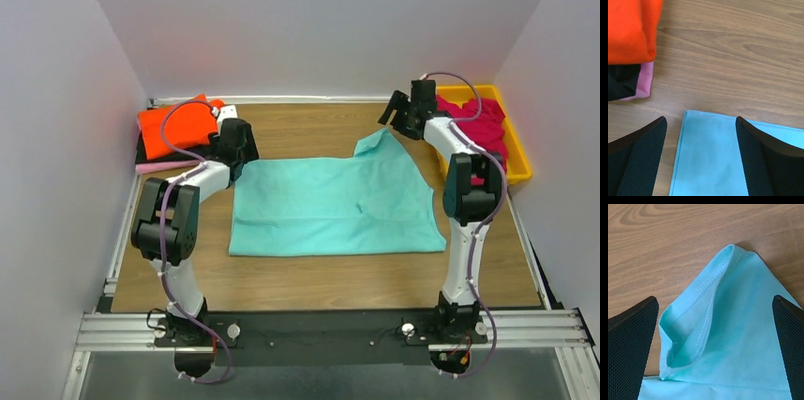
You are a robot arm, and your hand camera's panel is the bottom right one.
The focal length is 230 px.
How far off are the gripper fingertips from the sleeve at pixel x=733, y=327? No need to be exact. roughly 7 cm
